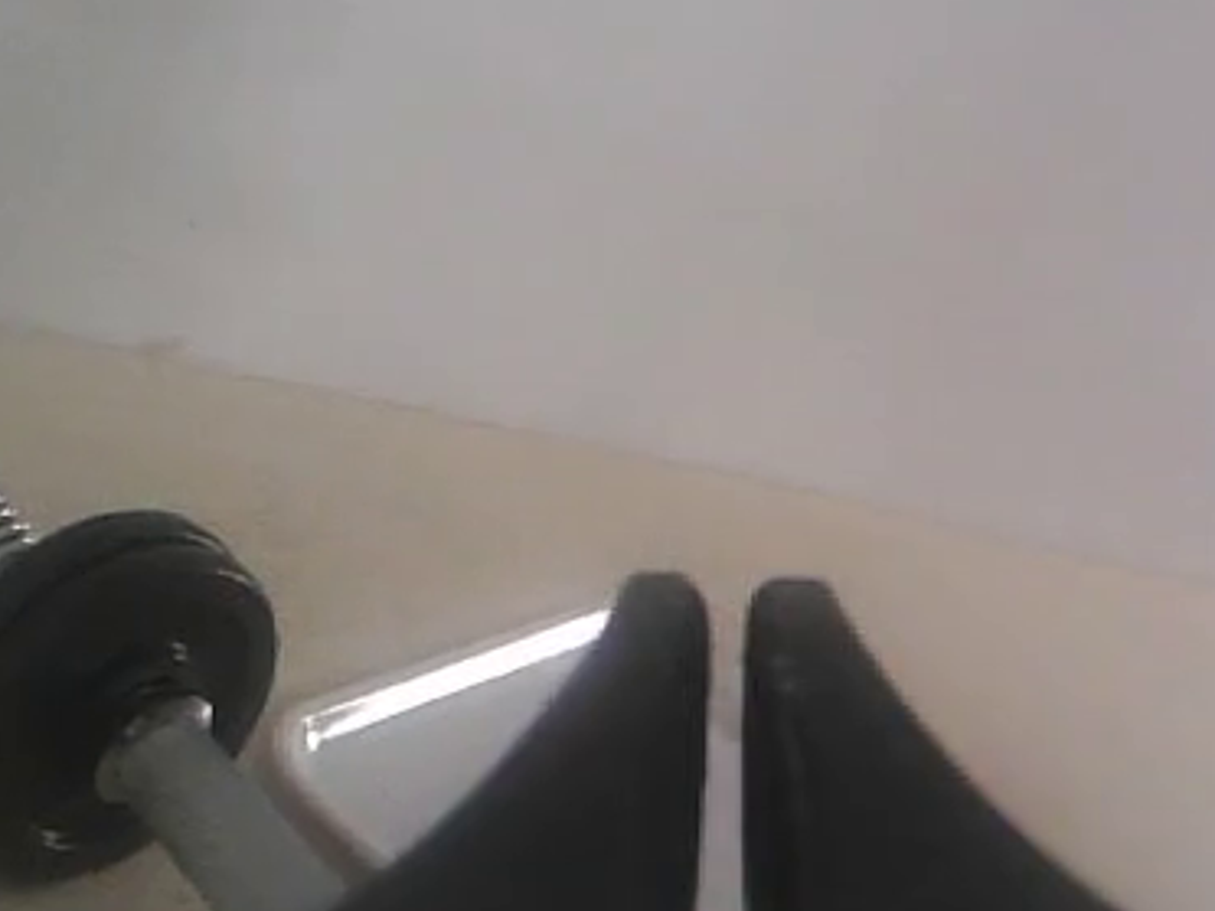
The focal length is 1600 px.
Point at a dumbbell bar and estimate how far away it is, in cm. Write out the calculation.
Position in the image: (96, 684)
Edge pixels: (82, 873), (165, 514)
Apparent size = √((165 − 82)² + (873 − 514)²) = 368 px
True size ≈ 9.4 cm
Depth = focal length × true size ÷ apparent size = 1600 × 9.4 ÷ 368 = 40.9 cm
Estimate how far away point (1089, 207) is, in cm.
106.1
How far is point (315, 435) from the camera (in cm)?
76.1
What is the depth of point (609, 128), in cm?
81.5
